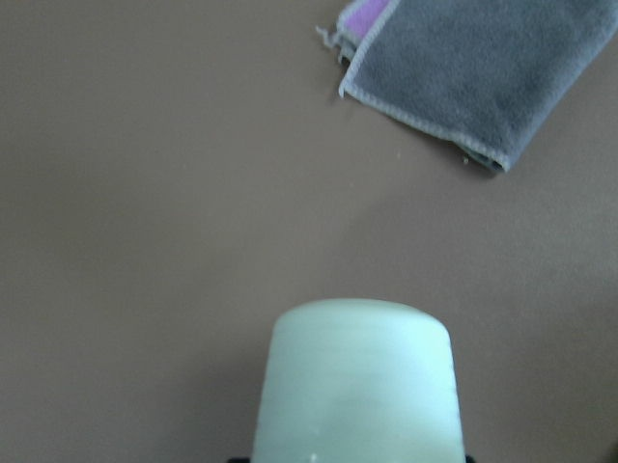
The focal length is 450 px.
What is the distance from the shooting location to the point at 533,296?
9.43 inches

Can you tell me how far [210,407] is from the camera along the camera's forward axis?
0.241 meters

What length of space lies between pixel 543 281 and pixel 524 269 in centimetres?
1.1

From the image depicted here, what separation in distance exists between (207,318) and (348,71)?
16.4 cm

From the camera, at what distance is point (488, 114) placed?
0.249 metres

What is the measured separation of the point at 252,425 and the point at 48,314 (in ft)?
0.439

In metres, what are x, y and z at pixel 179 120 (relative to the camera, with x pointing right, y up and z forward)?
(-0.080, 0.068, 0.274)

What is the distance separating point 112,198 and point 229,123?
8.3 centimetres

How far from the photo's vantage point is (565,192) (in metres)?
0.248

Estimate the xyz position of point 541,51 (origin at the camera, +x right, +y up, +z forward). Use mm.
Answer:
(132, 102, 254)

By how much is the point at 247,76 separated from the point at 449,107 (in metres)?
0.122

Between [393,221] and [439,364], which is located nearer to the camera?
[439,364]

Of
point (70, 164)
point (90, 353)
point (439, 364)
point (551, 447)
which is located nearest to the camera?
point (439, 364)

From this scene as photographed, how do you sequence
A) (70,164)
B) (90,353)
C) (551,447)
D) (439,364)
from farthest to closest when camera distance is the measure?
(70,164) > (90,353) > (551,447) > (439,364)

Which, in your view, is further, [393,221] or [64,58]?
[64,58]

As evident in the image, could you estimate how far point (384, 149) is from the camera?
26.1 centimetres

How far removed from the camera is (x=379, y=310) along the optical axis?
127 mm

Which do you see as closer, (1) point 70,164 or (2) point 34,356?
(2) point 34,356

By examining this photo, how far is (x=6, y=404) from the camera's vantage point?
250 mm

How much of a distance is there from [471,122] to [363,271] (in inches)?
4.06

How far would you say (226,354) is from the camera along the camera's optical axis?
24.6 centimetres

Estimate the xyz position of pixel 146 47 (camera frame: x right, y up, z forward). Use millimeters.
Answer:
(-105, 116, 285)

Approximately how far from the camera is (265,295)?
250 mm
